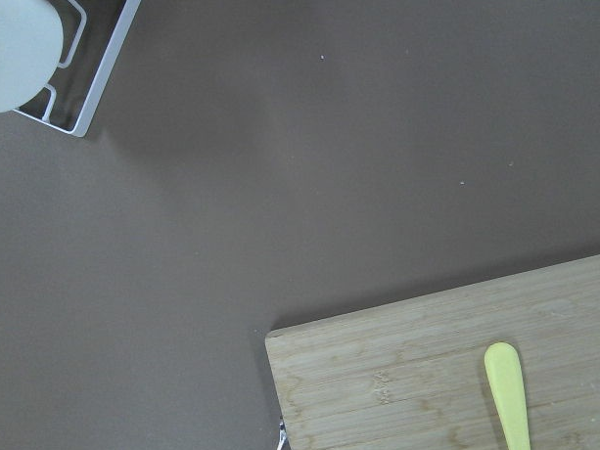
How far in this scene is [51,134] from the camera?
0.35m

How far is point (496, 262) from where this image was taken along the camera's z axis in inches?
12.49

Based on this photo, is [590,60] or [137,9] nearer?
[590,60]

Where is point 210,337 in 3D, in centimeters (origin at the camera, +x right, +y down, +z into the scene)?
(-6.6, 8.2, 33.5)

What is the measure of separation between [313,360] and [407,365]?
0.06 m

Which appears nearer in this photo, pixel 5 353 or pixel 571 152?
pixel 571 152

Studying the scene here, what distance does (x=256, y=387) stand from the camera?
331mm

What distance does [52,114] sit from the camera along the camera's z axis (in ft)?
1.10

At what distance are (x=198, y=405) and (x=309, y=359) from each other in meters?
0.09

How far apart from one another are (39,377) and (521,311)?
0.35 m

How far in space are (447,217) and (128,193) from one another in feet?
0.77

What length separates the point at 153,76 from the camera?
33.9 cm

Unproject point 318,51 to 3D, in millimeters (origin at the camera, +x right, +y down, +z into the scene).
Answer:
(13, -125, 329)

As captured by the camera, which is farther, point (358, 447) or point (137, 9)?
point (137, 9)

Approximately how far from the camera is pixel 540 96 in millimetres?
315

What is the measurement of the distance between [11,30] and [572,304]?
368 mm

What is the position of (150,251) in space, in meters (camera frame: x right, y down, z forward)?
(-0.111, 0.020, 0.339)

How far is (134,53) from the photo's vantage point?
0.34m

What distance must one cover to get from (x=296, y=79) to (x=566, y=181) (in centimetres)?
20.2

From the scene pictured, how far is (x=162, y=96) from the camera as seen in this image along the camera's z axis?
0.34 m

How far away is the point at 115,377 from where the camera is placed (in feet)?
1.12
